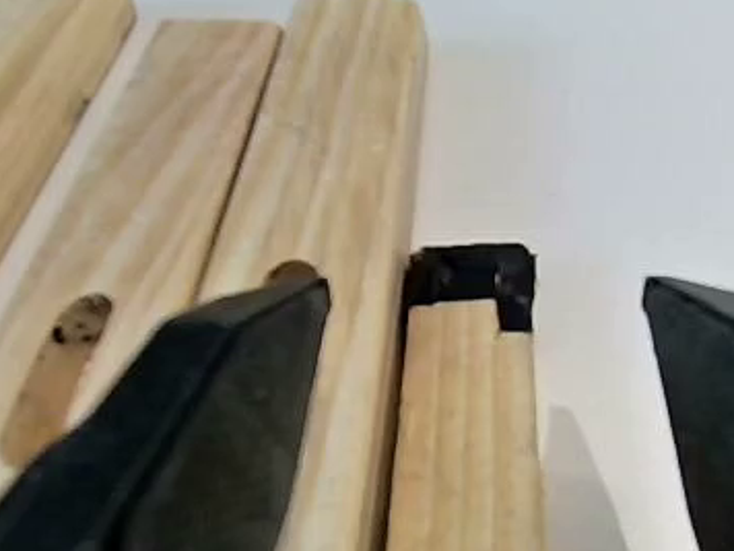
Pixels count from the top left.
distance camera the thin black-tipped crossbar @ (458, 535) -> The camera is 9.7 centimetres from the thin black-tipped crossbar @ (458, 535).
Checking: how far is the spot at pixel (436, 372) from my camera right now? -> Roughly 11.5 centimetres from the viewpoint.
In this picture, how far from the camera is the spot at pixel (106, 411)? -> Estimated at 6.6 centimetres.
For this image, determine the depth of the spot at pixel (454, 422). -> Looks like 10.8 centimetres.
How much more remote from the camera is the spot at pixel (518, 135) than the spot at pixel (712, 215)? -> About 2.8 centimetres further away.
